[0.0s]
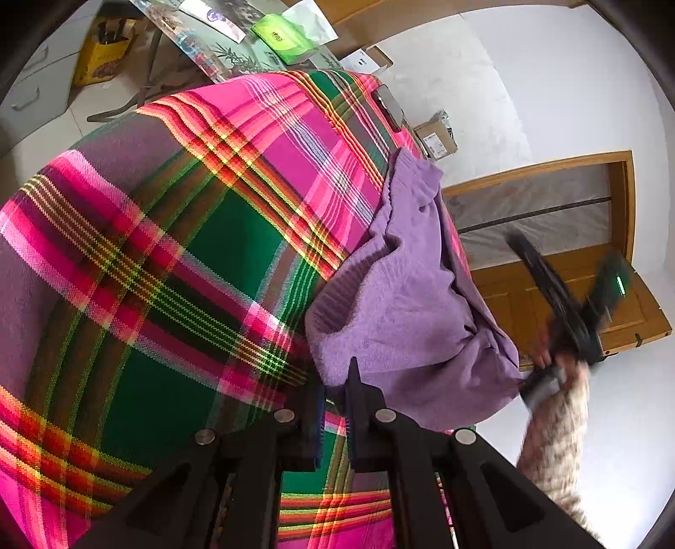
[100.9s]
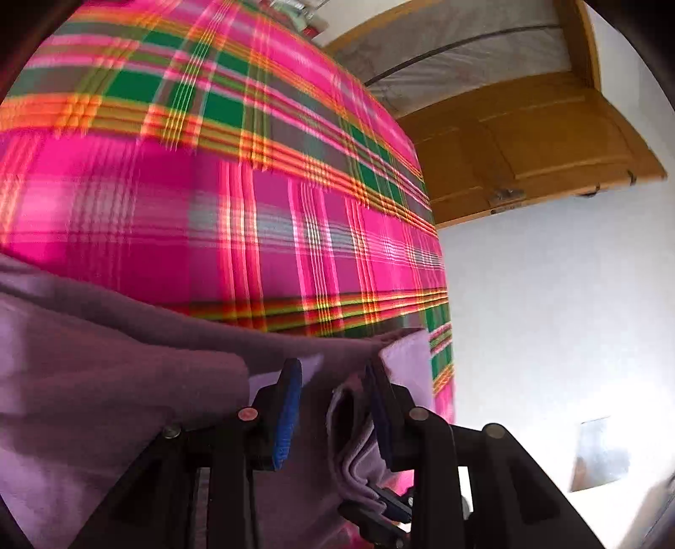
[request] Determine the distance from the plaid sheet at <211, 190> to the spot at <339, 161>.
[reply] 170 millimetres
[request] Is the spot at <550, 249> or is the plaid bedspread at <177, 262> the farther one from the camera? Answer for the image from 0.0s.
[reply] the spot at <550, 249>
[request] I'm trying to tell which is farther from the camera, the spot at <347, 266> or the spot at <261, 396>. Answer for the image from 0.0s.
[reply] the spot at <347, 266>
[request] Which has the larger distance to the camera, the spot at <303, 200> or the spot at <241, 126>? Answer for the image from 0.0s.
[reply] the spot at <303, 200>
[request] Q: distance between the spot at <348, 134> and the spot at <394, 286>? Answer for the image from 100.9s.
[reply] 210 millimetres
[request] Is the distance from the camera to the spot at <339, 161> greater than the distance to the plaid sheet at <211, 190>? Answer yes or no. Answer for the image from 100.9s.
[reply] yes
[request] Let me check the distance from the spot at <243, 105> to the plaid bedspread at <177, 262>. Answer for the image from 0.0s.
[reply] 103 millimetres
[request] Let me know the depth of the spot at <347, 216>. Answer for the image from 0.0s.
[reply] 182 millimetres
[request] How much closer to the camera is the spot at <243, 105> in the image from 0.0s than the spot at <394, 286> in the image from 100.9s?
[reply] 195 millimetres
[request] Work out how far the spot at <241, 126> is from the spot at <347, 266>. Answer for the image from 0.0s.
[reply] 108 millimetres
